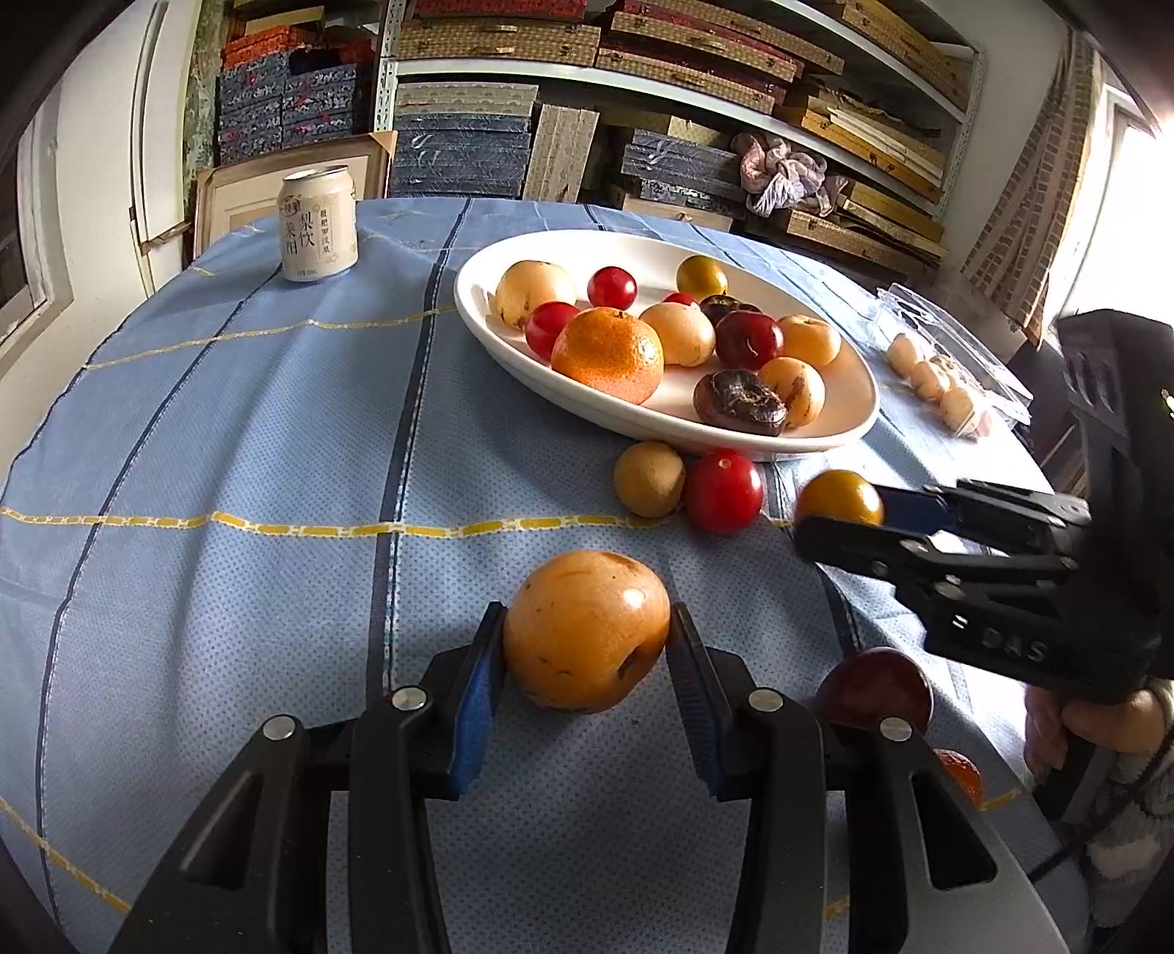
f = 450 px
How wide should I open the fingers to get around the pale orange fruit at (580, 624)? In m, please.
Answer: I'd put it at 0.039 m.
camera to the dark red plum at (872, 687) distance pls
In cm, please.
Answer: 10.6 cm.
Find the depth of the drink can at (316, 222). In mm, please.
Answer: It's 237 mm away.
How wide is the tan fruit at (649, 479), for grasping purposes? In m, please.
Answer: I'd estimate 0.027 m.
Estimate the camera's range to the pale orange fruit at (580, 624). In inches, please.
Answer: Looks like 3.8 in.
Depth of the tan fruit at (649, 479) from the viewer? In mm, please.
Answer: Maybe 158 mm.
